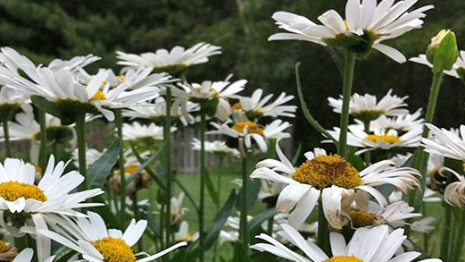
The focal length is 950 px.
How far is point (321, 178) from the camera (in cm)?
39.2
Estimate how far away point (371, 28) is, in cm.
40.9
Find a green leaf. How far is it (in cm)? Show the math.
Position in the image: (308, 111)
Edge pixels: (296, 63), (336, 146)
Size in the image = sqrt((336 - 296)^2 + (146 - 63)^2) = 92 px
True size ≈ 4.0 cm
Depth = focal length * true size / size in the image = 950 * 4.0 / 92 = 41.3 cm
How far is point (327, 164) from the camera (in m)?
0.40
